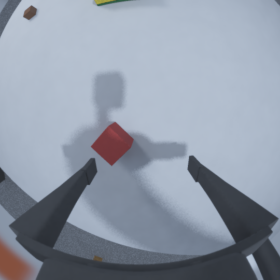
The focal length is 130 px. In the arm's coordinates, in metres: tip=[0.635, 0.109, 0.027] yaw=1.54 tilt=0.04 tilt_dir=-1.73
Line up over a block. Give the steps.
Block: pixel (112, 143)
Going straight down, the gripper lands at: (143, 147)
Error right in the image ≈ -0.036 m
Error up in the image ≈ 0.018 m
Image right, in the arm's axes = (cos(yaw), sin(yaw)) = (cos(1.54), sin(1.54)) = (0.031, 1.000)
Image up, in the arm's axes = (-sin(yaw), cos(yaw)) = (-1.000, 0.031)
Move = error right × image right + error up × image up = -0.036 × (0.031, 1.000) + 0.018 × (-1.000, 0.031) = (-0.019, -0.035) m
New position = tip + move = (0.635, 0.109) + (-0.019, -0.035) = (0.616, 0.074) m
Distance to move = √((-0.019)² + (-0.035)²) = 0.040 m
Lined up before the move (within 0.02 m)? 0.040 ≥ 0.02, so no
